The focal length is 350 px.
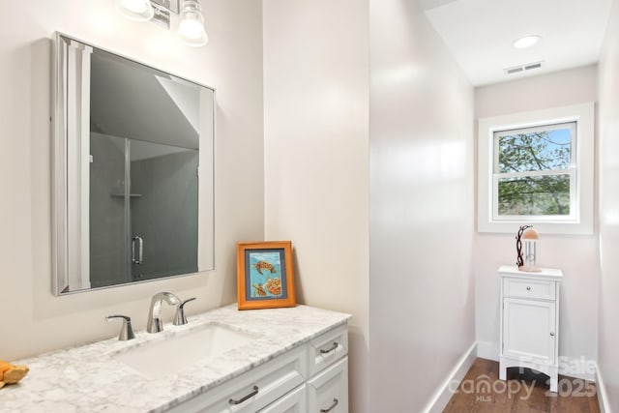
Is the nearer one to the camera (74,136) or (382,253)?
(74,136)

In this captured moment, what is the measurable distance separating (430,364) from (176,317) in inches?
63.1

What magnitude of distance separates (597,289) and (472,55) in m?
2.07

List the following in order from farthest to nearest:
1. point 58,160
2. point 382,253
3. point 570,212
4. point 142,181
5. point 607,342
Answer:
point 570,212, point 607,342, point 382,253, point 142,181, point 58,160

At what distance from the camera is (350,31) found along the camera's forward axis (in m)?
1.62

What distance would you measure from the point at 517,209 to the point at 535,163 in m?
0.43

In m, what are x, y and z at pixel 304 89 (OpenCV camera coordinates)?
(-0.03, -0.60, 1.80)

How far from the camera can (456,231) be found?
107 inches

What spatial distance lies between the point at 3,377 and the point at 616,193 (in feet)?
8.57

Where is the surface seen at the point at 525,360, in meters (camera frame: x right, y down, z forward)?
(1.68, 1.20, 2.74)

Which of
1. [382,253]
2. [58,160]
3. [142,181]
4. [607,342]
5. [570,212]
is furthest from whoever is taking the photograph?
[570,212]

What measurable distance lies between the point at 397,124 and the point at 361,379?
124 cm

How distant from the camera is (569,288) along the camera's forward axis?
2877 mm

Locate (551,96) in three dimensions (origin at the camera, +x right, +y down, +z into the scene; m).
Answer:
(2.04, -0.93, 2.96)

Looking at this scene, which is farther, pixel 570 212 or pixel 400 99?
pixel 570 212

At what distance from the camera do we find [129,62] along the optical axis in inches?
52.7

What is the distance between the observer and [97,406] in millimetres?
823

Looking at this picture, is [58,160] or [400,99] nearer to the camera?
[58,160]

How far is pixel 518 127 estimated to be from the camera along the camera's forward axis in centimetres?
318

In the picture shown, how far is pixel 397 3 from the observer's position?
1812 mm

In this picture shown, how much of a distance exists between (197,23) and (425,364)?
2.16 metres

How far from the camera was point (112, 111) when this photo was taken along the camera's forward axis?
1.29m

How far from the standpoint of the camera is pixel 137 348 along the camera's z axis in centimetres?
123
